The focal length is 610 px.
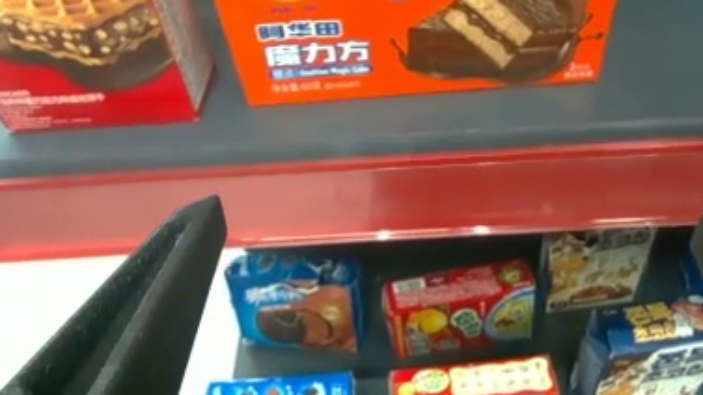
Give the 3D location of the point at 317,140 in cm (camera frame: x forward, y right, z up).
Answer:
(26.2, -1.3, 2.3)

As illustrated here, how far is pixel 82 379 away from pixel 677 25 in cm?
31.3

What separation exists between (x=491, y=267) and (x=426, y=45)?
345 millimetres

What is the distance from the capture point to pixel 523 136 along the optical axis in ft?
0.831

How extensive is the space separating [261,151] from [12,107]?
0.361 ft

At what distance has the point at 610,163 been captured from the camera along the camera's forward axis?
250mm

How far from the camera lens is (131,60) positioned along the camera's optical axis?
0.856ft

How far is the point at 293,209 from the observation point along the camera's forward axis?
26.4 centimetres

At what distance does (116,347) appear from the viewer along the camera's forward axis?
0.090m

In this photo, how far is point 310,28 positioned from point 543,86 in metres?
0.105

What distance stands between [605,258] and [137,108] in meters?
0.455

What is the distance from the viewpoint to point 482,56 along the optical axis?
10.37 inches

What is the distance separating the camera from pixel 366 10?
0.250 metres

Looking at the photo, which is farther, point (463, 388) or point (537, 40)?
point (463, 388)

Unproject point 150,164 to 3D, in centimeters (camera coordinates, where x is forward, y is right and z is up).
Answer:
(26.8, -8.4, 1.3)

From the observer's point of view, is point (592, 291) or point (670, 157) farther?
point (592, 291)

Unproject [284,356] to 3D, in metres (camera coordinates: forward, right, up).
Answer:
(0.615, -0.067, -0.162)

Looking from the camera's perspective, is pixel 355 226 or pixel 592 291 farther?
pixel 592 291

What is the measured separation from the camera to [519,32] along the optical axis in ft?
0.835

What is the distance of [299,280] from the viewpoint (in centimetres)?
57.2

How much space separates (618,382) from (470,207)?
292 mm
